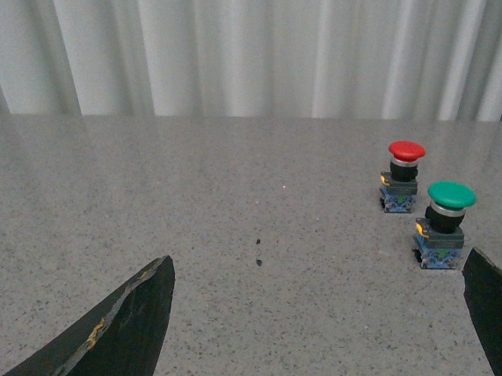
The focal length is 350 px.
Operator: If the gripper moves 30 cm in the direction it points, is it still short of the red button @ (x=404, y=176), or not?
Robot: No.
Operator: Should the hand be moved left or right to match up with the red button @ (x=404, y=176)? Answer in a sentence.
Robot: Horizontally, the red button @ (x=404, y=176) is offset from the gripper to the right.
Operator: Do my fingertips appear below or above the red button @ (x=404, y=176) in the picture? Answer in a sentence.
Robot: The fingertips appear below the red button @ (x=404, y=176) in the picture.
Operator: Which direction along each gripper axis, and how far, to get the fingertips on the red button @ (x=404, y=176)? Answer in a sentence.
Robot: In the end effector's own frame, reaching the red button @ (x=404, y=176) takes a move of 12.6 cm right, 10.7 cm down and 25.9 cm forward.
